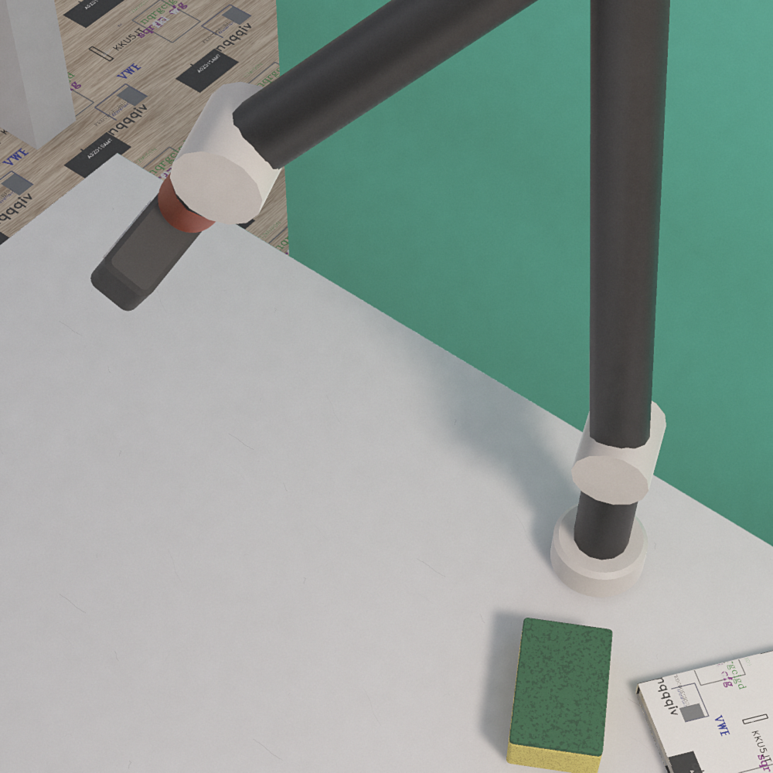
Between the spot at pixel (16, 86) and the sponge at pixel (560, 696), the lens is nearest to the sponge at pixel (560, 696).
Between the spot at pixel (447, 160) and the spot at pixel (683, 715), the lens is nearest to the spot at pixel (683, 715).
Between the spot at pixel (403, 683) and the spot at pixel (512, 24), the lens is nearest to the spot at pixel (403, 683).
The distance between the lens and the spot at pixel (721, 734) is 1.26 m.
